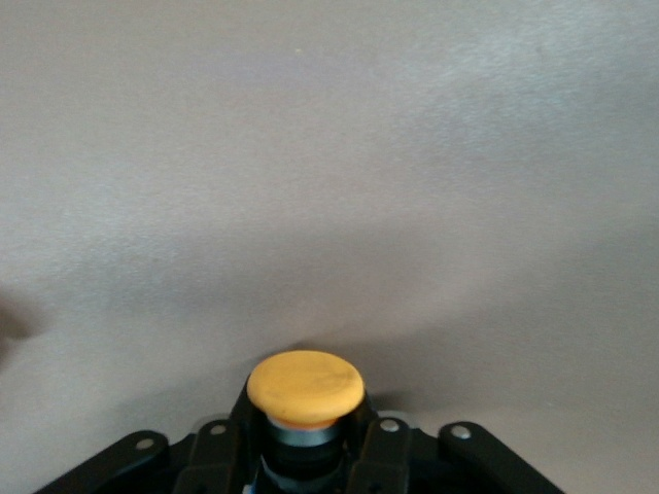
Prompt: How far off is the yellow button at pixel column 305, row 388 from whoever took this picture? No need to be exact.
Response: 5 inches

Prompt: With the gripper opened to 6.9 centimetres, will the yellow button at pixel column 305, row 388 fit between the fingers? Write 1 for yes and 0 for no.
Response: 1

